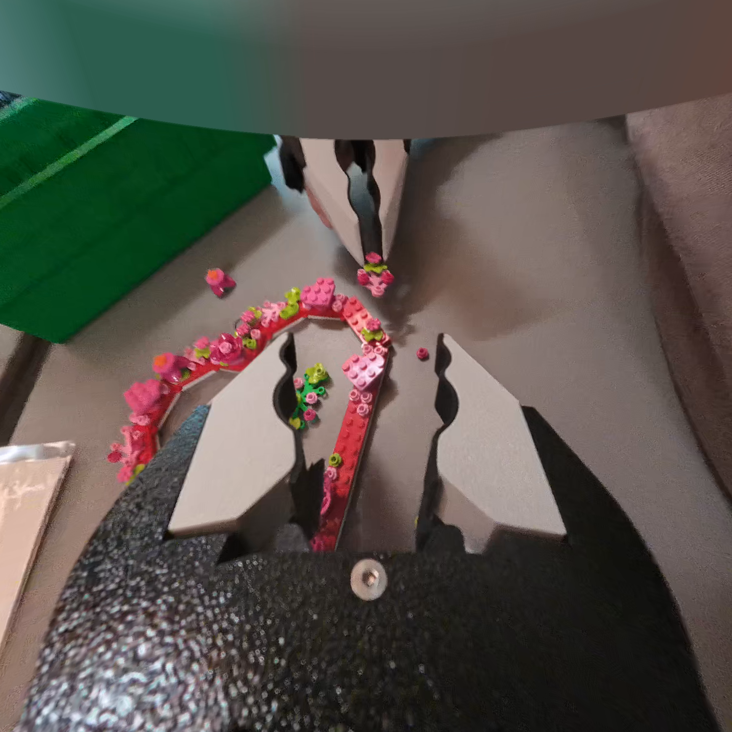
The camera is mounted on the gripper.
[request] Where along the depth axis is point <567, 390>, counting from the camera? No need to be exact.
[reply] 7 inches from the camera.
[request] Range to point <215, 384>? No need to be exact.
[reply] Its depth is about 9 inches.
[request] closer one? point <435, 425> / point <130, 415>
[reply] Point <435, 425> is in front.
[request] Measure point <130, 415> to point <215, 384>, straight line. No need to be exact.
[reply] roughly 2 inches
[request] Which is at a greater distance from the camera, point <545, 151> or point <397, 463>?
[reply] I'd go with point <545, 151>.
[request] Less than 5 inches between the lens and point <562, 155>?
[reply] No
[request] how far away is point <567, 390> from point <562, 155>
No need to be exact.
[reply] I'd say 8 inches.
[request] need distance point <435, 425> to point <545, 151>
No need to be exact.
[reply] It's about 10 inches.
